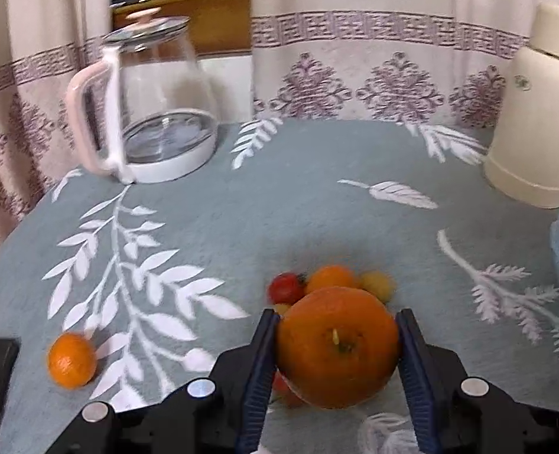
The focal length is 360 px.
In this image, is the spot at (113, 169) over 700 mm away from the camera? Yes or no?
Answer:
no
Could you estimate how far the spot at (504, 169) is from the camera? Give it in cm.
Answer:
roughly 37.5 cm
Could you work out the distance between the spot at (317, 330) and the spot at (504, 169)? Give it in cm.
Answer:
roughly 39.2 cm
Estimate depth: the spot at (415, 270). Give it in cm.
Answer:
roughly 29.0 cm
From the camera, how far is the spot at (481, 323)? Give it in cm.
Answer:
roughly 23.9 cm
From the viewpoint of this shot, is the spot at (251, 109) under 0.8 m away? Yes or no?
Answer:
yes
